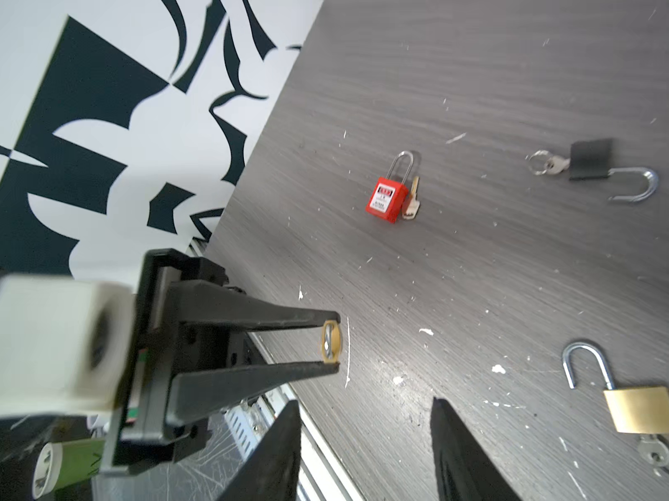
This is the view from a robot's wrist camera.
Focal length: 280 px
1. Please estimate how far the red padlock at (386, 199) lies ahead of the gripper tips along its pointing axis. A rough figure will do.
roughly 28 centimetres
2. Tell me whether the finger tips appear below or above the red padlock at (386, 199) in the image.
below
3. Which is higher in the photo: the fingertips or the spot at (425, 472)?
the fingertips
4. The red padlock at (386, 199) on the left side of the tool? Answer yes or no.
no
